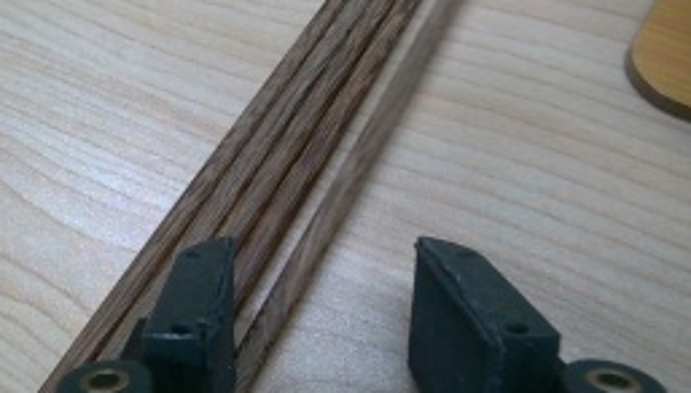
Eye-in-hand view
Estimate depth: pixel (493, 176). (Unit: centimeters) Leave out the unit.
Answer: 13.0
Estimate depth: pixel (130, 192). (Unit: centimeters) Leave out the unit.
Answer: 12.7
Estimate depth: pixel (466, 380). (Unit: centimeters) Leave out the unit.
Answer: 7.6
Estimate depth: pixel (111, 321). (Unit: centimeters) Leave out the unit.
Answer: 10.9
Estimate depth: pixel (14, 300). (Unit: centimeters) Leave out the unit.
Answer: 11.4
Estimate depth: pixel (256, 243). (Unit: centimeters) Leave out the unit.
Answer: 11.6
